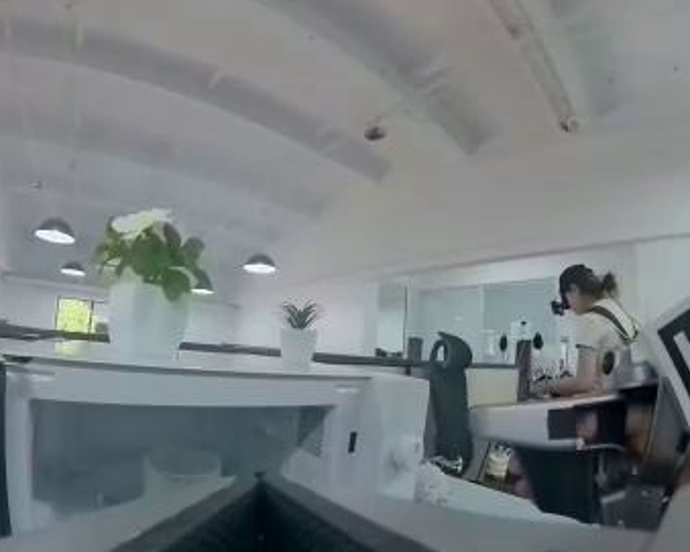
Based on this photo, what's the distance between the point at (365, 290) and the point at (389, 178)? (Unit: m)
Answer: 1.63
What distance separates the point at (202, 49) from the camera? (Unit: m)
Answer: 2.41
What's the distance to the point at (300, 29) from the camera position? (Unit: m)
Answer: 2.37
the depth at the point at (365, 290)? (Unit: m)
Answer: 4.59
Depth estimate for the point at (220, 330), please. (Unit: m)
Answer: 5.66
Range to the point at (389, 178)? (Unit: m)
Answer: 4.47
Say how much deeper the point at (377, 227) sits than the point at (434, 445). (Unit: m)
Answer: 3.30
